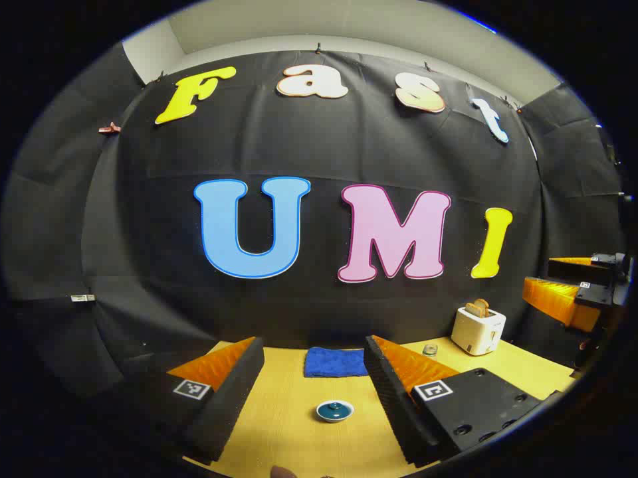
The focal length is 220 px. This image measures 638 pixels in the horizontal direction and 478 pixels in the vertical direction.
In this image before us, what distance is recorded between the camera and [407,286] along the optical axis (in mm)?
628

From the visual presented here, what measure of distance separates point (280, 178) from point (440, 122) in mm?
664

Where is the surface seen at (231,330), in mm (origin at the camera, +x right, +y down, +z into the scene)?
(-302, 361, 633)

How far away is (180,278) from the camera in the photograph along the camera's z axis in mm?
562

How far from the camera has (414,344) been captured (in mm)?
664

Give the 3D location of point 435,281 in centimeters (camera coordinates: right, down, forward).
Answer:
(39.9, 16.2, 63.5)

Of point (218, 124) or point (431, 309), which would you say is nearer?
point (218, 124)

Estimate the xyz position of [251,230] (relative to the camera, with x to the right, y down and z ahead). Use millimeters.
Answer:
(-187, -29, 570)

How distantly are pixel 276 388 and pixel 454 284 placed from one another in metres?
0.70

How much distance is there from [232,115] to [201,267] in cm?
57.1

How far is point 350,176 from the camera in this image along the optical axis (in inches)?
23.15

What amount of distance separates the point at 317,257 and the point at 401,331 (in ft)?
1.44

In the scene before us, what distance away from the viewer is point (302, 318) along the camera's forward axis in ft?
2.05

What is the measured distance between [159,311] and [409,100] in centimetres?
125.7

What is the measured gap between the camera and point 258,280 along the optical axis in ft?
1.94

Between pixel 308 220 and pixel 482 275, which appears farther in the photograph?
pixel 482 275

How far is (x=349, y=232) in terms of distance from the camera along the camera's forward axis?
596mm

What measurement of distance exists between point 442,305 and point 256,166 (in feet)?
2.69

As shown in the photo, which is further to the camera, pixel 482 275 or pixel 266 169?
pixel 482 275

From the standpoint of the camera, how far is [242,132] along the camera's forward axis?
558 millimetres

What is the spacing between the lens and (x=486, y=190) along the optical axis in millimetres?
629
